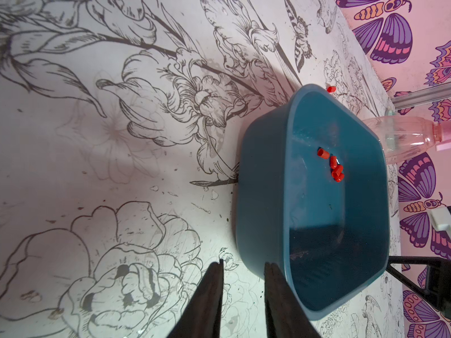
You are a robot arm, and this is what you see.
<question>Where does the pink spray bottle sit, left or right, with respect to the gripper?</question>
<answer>Right.</answer>
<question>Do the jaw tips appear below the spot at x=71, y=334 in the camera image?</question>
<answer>No.</answer>
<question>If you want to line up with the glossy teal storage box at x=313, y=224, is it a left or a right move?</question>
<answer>Right.</answer>
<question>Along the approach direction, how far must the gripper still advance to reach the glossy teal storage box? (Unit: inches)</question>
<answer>5 in.</answer>
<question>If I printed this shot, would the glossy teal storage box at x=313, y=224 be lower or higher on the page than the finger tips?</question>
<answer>Higher.</answer>
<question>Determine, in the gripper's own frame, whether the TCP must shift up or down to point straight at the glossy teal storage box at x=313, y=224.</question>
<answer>Down.</answer>
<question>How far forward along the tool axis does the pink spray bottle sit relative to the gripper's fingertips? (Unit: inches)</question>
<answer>9 in.</answer>
